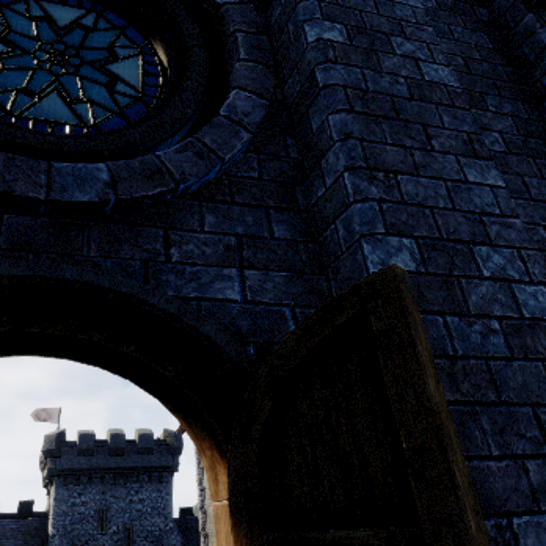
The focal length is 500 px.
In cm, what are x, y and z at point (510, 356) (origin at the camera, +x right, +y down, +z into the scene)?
(96, 34, 234)

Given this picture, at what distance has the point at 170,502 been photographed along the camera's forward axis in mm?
42560

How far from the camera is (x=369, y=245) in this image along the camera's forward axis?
92.2 inches

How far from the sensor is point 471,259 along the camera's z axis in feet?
8.28

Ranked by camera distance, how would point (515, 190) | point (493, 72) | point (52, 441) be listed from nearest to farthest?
point (515, 190)
point (493, 72)
point (52, 441)

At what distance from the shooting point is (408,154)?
8.91ft

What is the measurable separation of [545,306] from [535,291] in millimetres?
79

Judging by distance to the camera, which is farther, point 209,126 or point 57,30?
point 57,30

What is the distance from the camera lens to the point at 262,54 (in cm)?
308

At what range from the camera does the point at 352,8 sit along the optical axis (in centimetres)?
319

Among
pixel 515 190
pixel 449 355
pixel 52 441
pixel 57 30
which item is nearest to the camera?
pixel 449 355

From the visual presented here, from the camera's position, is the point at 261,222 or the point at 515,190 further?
the point at 515,190

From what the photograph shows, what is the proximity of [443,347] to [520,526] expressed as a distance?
64 centimetres

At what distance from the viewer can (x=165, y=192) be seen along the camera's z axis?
7.65ft

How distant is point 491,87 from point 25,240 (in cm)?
351

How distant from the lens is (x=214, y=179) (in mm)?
2619

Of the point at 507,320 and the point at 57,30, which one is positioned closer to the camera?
the point at 507,320

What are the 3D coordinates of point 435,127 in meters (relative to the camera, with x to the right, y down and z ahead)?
(0.86, -0.81, 2.92)

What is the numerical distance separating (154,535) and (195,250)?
1775 inches

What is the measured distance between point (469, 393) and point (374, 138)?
1.28 meters

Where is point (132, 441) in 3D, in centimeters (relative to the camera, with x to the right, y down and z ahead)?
(-1236, 1449, 4281)

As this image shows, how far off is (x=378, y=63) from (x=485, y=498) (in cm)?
226

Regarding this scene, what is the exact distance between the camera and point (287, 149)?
2.95 metres
